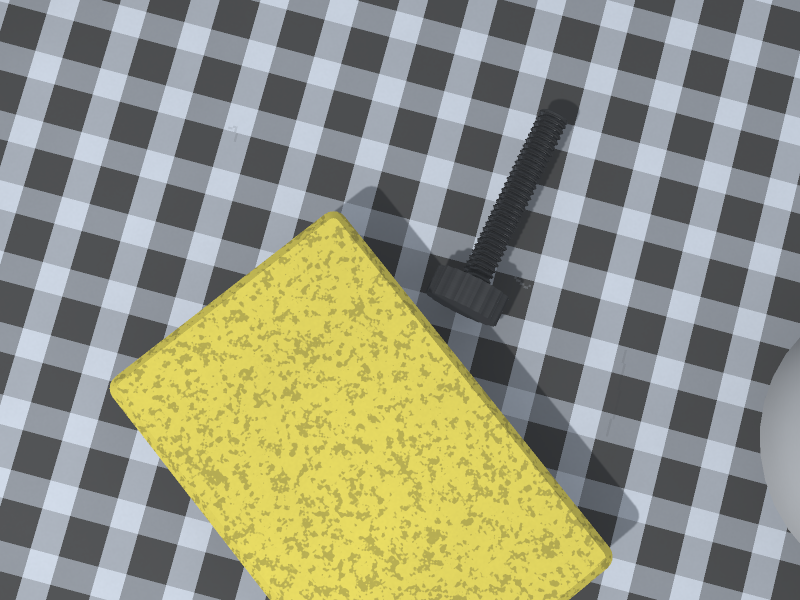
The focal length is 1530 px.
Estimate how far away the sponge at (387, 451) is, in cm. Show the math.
True size ≈ 6.8 cm
Edges: (244, 566), (475, 381)
Size in the image = √((475 - 244)² + (566 - 381)²) = 296 px
Distance from the camera = focal length × true size / size in the image = 1530 × 6.8 / 296 = 35.1 cm
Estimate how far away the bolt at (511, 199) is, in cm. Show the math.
True size ≈ 5.5 cm
Edges: (458, 312), (554, 112)
Size in the image = √((554 - 458)² + (312 - 112)²) = 222 px
Distance from the camera = focal length × true size / size in the image = 1530 × 5.5 / 222 = 37.9 cm
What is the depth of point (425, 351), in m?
0.357
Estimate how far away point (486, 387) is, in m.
0.382
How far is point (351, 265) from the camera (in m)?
0.359
